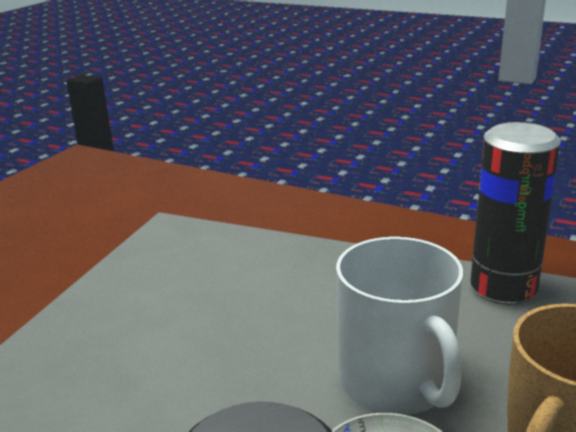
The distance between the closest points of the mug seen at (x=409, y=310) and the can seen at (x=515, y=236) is 8.0 centimetres.
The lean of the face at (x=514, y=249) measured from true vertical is 0 deg.
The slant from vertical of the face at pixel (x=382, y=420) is 27 deg.
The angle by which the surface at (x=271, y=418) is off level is 0 deg.
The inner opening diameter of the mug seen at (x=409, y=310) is 7.4 centimetres.
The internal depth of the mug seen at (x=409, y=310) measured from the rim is 8.2 centimetres.
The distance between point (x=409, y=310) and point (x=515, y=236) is 15.2 centimetres.
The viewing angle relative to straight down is 63 deg.
